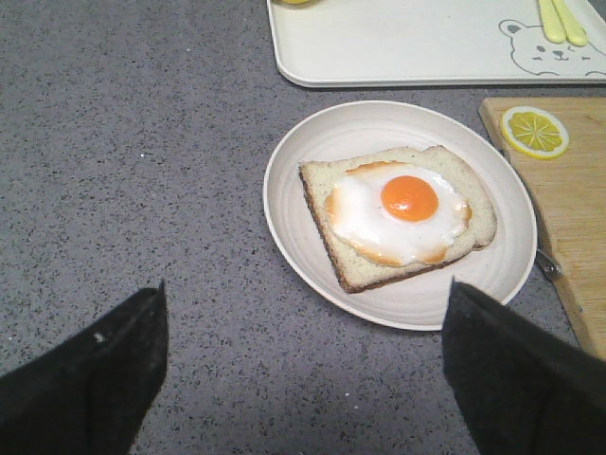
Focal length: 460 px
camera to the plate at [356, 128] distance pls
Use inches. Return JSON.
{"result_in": 15.6}

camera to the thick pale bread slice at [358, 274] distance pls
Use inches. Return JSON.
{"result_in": 12.2}

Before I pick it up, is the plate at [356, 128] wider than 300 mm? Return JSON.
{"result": false}

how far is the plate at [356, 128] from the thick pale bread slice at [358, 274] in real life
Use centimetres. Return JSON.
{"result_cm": 14.1}

